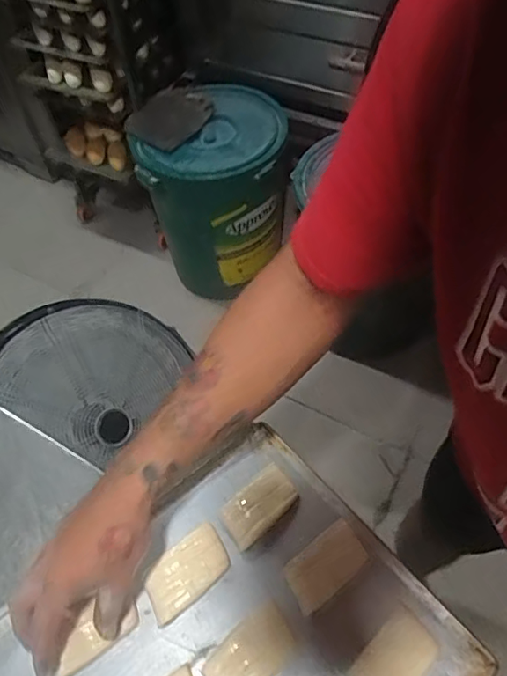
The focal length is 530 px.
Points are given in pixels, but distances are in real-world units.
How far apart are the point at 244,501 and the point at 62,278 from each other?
157.2 cm

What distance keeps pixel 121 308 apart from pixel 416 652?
88.3 cm

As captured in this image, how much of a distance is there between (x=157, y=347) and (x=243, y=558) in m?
0.73

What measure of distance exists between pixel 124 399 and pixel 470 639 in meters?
0.87

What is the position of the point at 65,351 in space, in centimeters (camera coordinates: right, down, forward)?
(-39.5, 2.9, 110.3)

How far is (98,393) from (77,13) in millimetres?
988

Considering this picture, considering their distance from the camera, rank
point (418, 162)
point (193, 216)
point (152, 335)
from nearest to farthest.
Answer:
point (418, 162) → point (152, 335) → point (193, 216)

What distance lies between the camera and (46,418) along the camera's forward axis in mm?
1099

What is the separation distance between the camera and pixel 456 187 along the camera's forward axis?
36.0cm

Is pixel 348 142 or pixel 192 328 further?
pixel 192 328

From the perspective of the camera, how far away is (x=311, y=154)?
4.379 ft

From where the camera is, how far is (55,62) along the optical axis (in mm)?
1416

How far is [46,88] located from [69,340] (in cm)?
82.2

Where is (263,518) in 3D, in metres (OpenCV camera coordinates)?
(0.011, 0.190, 0.551)

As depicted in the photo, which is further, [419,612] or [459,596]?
[459,596]

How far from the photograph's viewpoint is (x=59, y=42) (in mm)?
1394

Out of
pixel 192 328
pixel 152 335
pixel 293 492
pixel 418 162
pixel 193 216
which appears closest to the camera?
pixel 418 162

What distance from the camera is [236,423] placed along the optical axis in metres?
0.46

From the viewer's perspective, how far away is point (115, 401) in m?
1.19

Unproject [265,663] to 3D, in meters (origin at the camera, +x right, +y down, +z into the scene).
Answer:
(0.011, 0.294, 0.475)

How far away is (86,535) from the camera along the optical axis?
1.405 ft

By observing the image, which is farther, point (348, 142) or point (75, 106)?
point (75, 106)

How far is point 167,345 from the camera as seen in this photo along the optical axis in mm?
1228
